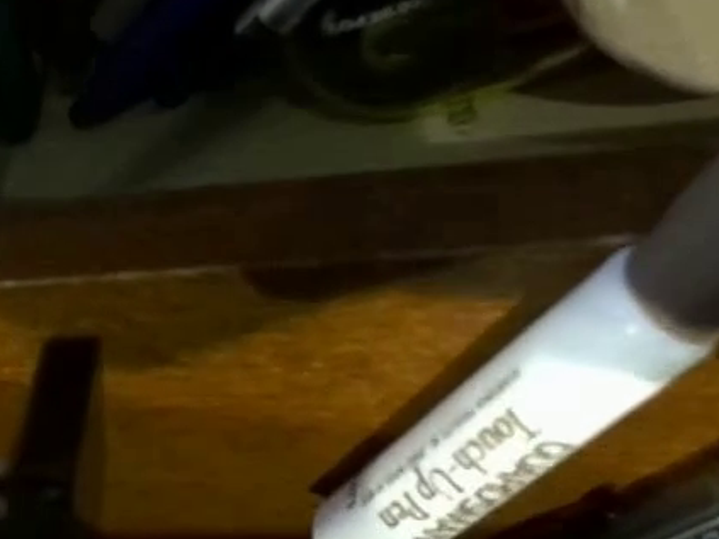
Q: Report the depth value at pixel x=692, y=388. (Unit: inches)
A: approximately 7.5 in
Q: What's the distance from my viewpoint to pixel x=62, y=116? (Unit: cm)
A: approximately 30.6 cm
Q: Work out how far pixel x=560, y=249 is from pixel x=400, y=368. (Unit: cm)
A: approximately 3.8 cm
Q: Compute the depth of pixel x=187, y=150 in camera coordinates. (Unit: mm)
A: approximately 299 mm
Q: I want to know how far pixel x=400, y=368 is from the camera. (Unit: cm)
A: approximately 19.4 cm
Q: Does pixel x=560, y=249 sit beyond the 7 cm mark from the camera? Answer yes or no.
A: yes
